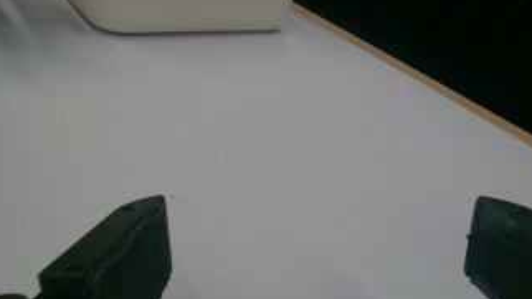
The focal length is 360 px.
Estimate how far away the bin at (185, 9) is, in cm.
40.1
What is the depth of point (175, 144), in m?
0.244
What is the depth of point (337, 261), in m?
0.198
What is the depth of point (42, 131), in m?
0.222
